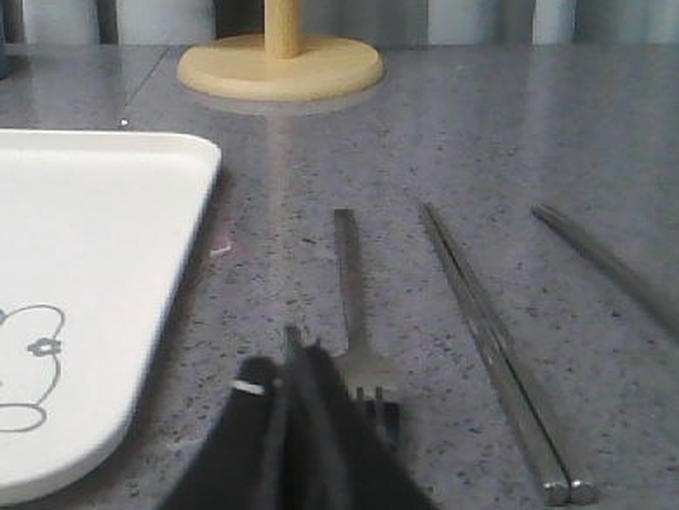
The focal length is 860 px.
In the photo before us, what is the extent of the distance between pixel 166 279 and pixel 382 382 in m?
0.104

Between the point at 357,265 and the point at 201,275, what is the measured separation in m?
0.064

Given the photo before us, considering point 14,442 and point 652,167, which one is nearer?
point 14,442

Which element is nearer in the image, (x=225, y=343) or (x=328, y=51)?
(x=225, y=343)

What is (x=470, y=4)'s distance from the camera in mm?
676

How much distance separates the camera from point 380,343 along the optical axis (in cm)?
30.5

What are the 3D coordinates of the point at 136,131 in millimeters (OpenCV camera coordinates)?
(-120, -73, 498)

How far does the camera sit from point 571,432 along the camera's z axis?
10.47 inches

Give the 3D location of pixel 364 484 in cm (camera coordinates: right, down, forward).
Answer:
(0.2, 2.1, 8.3)

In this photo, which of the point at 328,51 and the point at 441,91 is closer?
the point at 441,91

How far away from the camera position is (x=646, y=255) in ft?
1.209

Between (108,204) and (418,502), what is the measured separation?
0.343m

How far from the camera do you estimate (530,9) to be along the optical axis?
0.689 meters

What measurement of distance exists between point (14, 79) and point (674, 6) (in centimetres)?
50.7

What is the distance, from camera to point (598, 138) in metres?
0.495

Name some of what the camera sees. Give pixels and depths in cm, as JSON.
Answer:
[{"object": "fork", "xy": [359, 315], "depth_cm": 31.8}]

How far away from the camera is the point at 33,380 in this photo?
0.279 m

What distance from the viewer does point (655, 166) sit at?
0.458m
